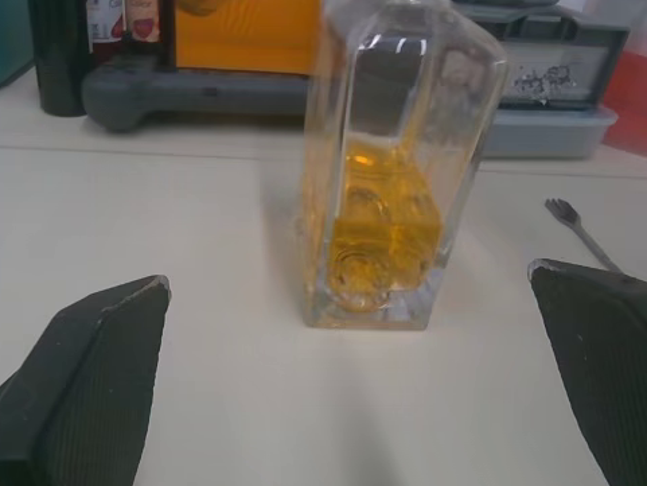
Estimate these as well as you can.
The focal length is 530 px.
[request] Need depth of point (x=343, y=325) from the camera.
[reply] It's about 213mm away.
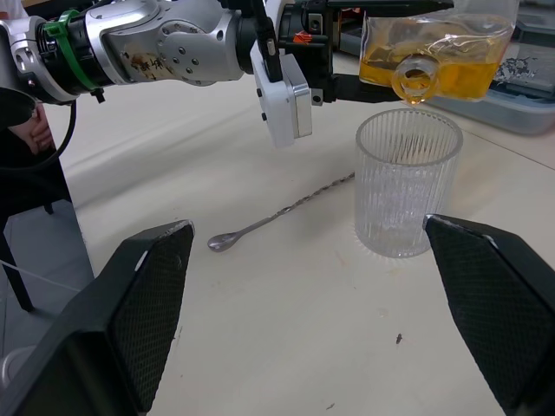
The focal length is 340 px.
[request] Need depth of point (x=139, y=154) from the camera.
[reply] It's about 411mm away.
